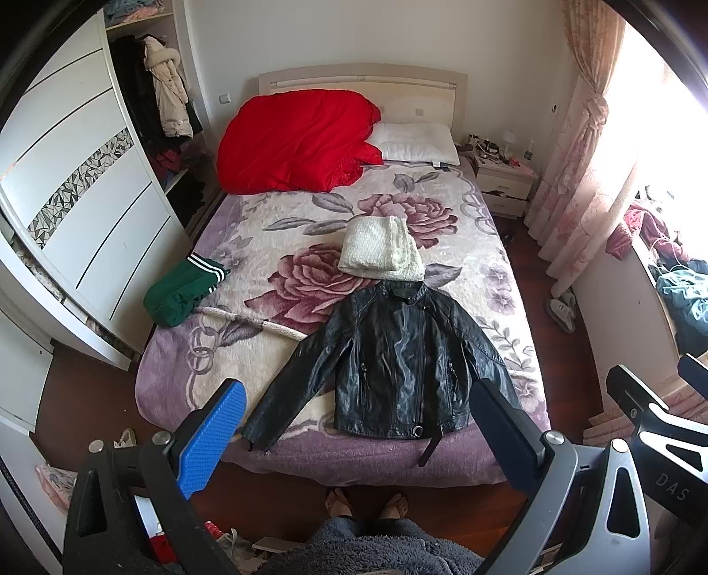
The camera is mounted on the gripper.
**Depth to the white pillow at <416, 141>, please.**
52.2 inches

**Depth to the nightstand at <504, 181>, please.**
55.5 inches

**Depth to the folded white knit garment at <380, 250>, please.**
34.4 inches

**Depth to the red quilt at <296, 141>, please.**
44.8 inches

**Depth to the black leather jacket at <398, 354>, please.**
28.2 inches

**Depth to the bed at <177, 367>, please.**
29.7 inches

